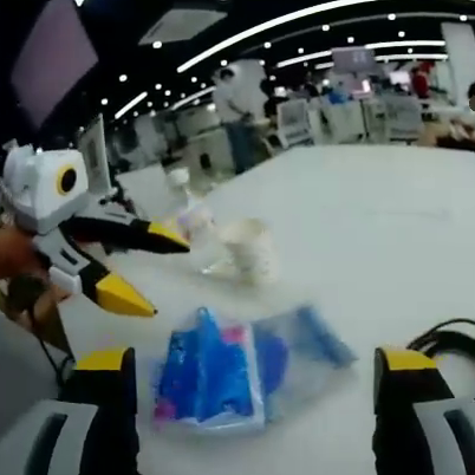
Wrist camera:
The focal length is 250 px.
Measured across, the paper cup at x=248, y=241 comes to 2.5 inches.
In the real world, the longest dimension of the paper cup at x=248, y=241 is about 4.0 inches.
